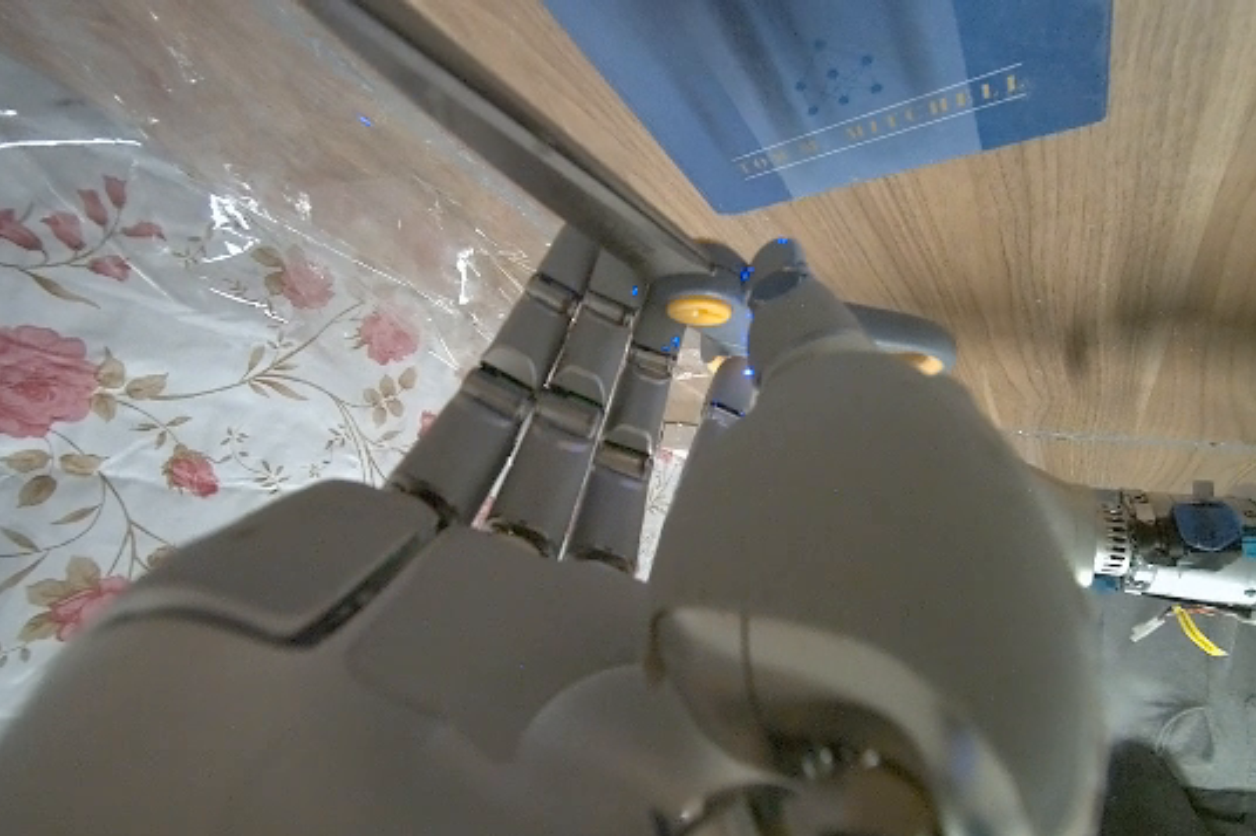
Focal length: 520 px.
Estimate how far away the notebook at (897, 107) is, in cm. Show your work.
True size ~ 17.5 cm
Endpoints: (631, 107), (1104, 107)
Size in the image = 1104 - 631 = 473 px
Depth = focal length * true size / size in the image = 520 * 17.5 / 473 = 19.2 cm
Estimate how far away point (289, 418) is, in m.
0.522
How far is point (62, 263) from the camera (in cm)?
40.2
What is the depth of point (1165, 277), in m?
0.281
